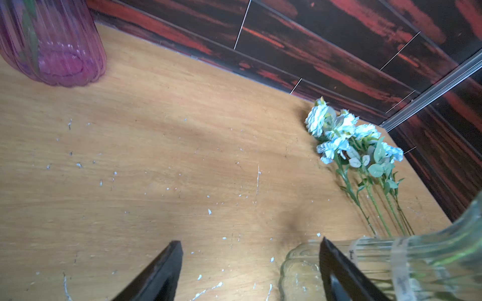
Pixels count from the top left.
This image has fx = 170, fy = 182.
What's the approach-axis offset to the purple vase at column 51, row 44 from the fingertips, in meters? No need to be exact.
~0.19 meters
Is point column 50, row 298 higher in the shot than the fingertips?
no
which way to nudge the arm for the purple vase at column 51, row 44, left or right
left
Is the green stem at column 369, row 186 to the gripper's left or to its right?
right
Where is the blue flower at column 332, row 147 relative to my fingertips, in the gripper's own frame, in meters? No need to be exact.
right by 0.19 meters; down by 0.08 meters; forward by 0.28 meters
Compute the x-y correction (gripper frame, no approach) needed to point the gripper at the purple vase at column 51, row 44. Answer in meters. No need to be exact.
left by 0.25 meters; up by 0.11 meters
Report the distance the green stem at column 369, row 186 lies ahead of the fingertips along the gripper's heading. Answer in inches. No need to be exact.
~11 inches
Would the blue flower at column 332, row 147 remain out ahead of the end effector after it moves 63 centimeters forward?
no
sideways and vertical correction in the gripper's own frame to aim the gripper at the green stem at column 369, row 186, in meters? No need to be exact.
right by 0.30 meters; down by 0.17 meters
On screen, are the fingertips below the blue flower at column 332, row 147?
yes
